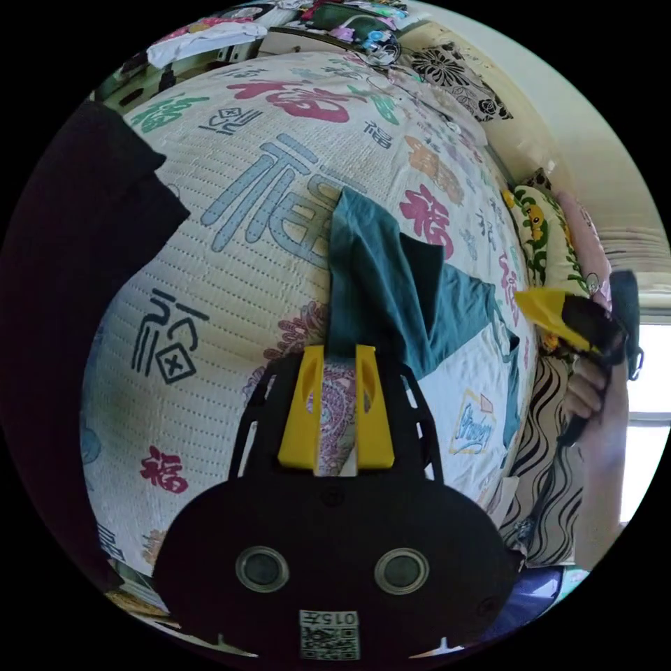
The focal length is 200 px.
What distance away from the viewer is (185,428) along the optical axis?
0.110 m

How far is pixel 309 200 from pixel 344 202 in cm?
3.6

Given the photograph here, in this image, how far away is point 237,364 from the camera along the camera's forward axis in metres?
0.130

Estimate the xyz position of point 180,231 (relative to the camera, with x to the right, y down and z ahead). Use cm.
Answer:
(-11.8, -8.3, 10.5)

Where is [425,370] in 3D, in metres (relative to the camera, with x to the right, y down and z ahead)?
(0.095, 0.031, 0.200)

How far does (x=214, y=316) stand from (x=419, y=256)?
206 mm

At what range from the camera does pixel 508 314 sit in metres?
0.366

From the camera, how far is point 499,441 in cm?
37.1

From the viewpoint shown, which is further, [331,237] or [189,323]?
[331,237]

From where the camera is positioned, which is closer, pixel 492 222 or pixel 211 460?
pixel 211 460

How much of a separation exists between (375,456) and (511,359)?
1.641 ft

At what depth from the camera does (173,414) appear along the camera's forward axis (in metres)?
0.106

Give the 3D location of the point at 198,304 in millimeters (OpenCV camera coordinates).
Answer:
(-98, -26, 116)

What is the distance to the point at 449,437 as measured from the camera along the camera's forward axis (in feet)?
0.773

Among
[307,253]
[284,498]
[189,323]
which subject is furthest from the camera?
[307,253]

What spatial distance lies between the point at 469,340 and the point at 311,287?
0.803 ft

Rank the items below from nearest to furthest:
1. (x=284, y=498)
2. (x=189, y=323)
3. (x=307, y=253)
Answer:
(x=284, y=498)
(x=189, y=323)
(x=307, y=253)

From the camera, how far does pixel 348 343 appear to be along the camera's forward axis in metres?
0.165

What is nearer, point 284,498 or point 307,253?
point 284,498

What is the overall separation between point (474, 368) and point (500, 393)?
0.531ft

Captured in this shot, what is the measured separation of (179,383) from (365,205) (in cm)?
23.2

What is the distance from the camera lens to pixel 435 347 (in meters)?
0.212

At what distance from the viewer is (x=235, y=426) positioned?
127mm
